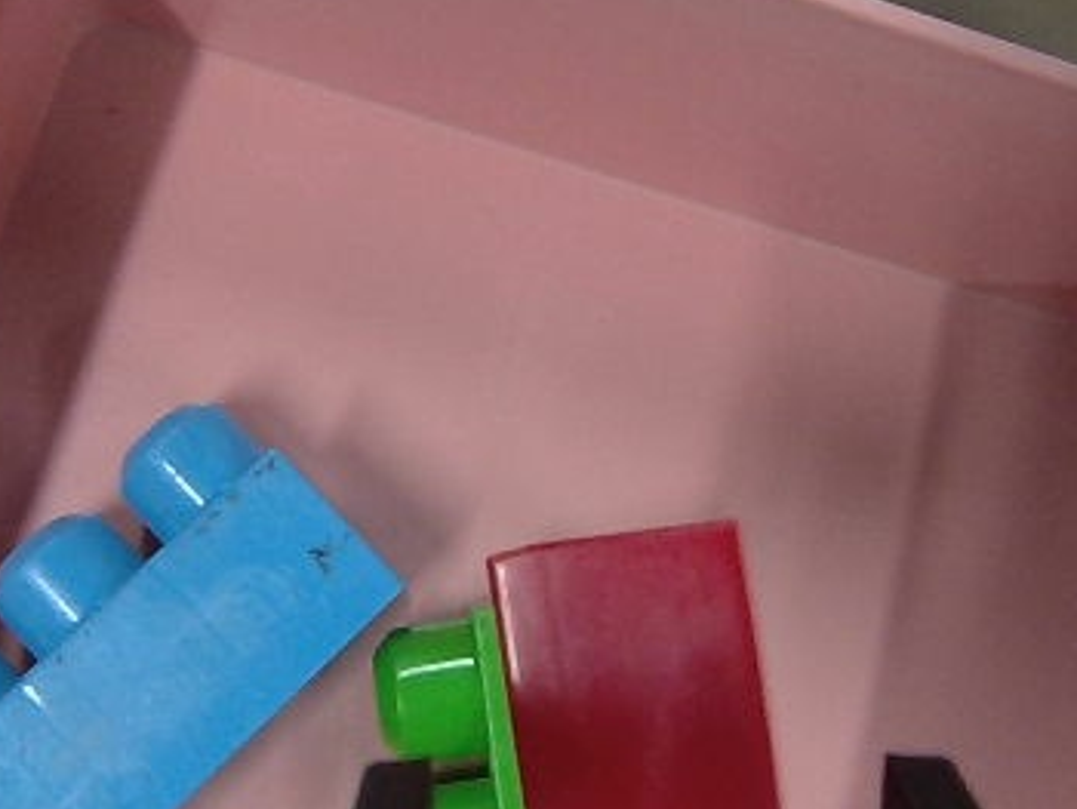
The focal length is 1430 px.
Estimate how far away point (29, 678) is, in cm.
26.7
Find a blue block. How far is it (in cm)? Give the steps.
Position in the image: (41, 770)
Opposite edges: (11, 559), (216, 771)
Span in pixels = √((216 - 11)² + (771 - 559)²) = 295 px
Actual span ≈ 5.7 cm
Depth = focal length · actual span / span in pixels = 1430 · 5.7 / 295 = 27.6 cm
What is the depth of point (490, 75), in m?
0.297
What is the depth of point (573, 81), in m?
0.288
